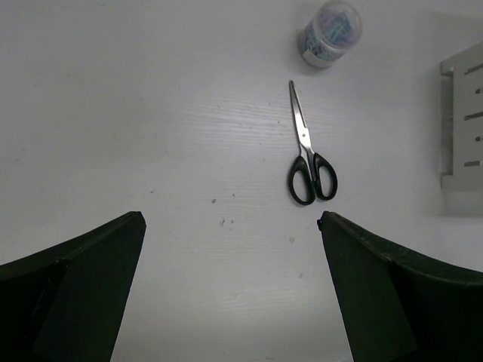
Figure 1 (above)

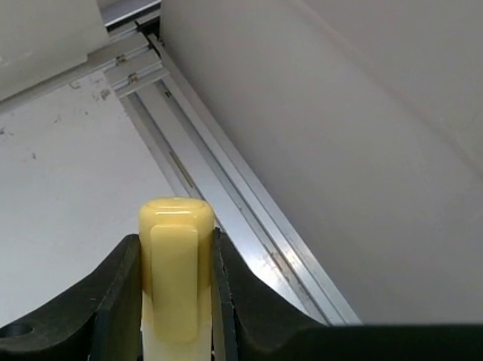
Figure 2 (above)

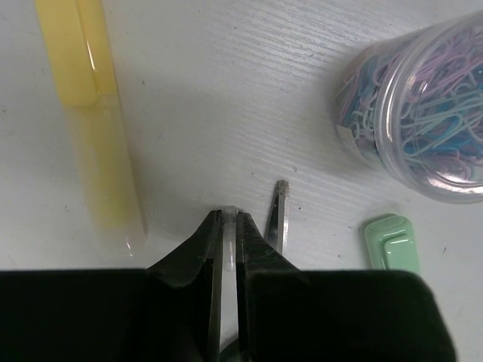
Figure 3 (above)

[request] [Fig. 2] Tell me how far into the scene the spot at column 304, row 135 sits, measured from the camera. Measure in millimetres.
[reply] 335 millimetres or so.
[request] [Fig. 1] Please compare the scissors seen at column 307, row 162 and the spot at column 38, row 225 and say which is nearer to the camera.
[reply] That would be the spot at column 38, row 225.
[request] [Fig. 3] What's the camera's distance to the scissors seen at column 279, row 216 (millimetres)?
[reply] About 151 millimetres.
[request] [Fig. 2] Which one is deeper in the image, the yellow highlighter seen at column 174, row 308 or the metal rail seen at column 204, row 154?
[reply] The metal rail is farther.
